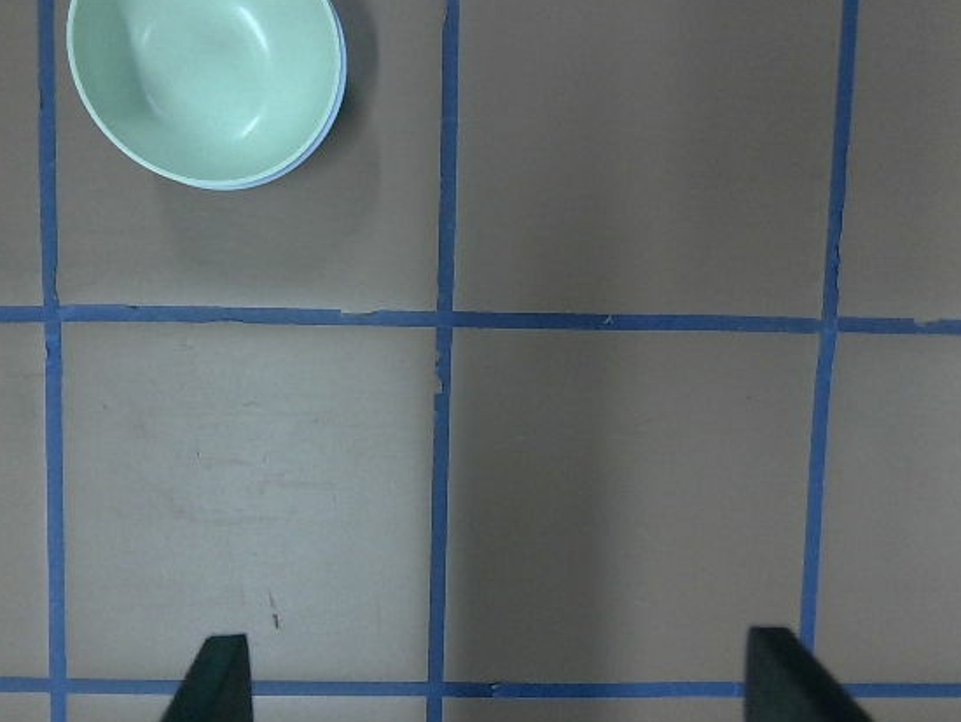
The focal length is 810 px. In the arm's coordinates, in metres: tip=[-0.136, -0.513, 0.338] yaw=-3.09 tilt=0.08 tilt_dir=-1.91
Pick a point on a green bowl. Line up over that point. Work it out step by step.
Green bowl: at (203, 55)
Going straight down, the gripper lands at: (437, 425)
Error right in the image ≈ -0.136 m
Error up in the image ≈ 0.225 m
Image right, in the arm's axes = (cos(yaw), sin(yaw)) = (cos(-3.09), sin(-3.09)) = (-0.999, -0.052)
Image up, in the arm's axes = (-sin(yaw), cos(yaw)) = (0.052, -0.999)
Move = error right × image right + error up × image up = -0.136 × (-0.999, -0.052) + 0.225 × (0.052, -0.999) = (0.148, -0.218) m
Target = tip + move = (-0.136, -0.513) + (0.148, -0.218) = (0.012, -0.731) m
Distance to move = √(0.148² + (-0.218)²) = 0.263 m
Lined up before moving (within 0.02 m)? 0.263 ≥ 0.02, so no
